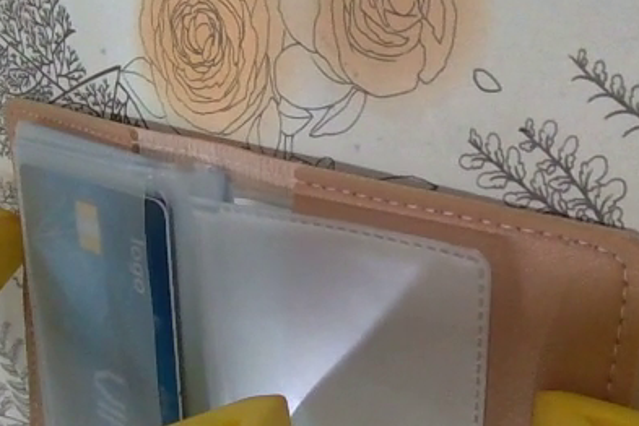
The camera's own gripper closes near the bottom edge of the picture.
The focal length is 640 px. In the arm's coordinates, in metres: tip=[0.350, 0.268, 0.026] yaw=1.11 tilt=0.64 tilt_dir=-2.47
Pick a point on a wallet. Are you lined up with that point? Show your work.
Wallet: at (402, 311)
Where the gripper would land if it went straight down: (446, 395)
Error right in the image ≈ -0.008 m
Error up in the image ≈ 0.013 m
Image right, in the arm's axes = (cos(yaw), sin(yaw)) = (cos(1.11), sin(1.11)) = (0.445, 0.896)
Image up, in the arm's axes = (-sin(yaw), cos(yaw)) = (-0.896, 0.445)
Move = error right × image right + error up × image up = -0.008 × (0.445, 0.896) + 0.013 × (-0.896, 0.445) = (-0.015, -0.001) m
New position = tip + move = (0.350, 0.268) + (-0.015, -0.001) = (0.335, 0.267) m
Length of the move = √((-0.015)² + (-0.001)²) = 0.015 m
Lined up (within 0.02 m)? 0.015 < 0.02, so yes
